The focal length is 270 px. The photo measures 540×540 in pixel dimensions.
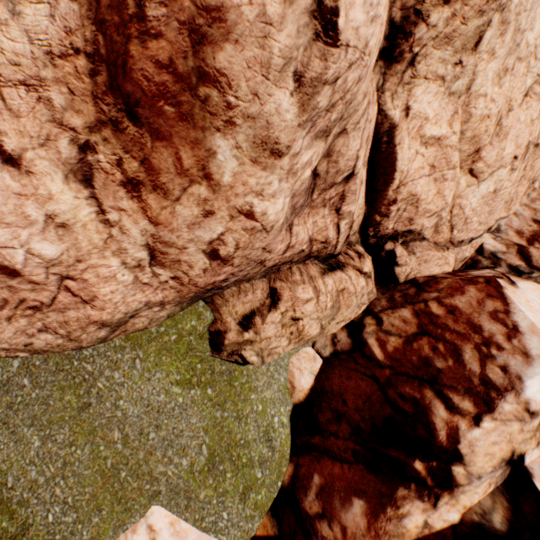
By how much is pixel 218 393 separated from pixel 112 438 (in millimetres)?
1527

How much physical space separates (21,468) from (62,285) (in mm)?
2698

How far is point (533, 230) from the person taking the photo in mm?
5891

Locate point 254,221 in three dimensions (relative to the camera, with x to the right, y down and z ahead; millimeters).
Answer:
(-172, -533, 2967)

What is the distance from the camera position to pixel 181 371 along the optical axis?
4035 mm

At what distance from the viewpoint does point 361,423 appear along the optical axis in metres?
4.22

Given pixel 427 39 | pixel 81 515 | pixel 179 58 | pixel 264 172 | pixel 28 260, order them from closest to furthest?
pixel 179 58, pixel 264 172, pixel 28 260, pixel 427 39, pixel 81 515

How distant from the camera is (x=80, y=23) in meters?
2.07

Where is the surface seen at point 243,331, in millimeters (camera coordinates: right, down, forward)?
(-403, 927, 4094)

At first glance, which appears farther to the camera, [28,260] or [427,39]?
[427,39]

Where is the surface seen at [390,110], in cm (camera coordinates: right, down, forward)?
(167, -221, 374)

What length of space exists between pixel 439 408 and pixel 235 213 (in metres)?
3.75

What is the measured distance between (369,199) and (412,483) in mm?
4123

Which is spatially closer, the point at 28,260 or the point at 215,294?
the point at 28,260

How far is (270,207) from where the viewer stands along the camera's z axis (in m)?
2.92

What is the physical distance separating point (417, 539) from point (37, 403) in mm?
5453

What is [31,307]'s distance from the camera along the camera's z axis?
11.3 feet

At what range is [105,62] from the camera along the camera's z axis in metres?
2.15

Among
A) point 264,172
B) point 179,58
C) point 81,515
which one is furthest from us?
point 81,515

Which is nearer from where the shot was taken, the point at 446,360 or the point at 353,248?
the point at 446,360

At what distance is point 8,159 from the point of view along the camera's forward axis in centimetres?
248

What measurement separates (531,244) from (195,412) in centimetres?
742

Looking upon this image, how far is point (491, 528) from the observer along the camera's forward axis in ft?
11.3
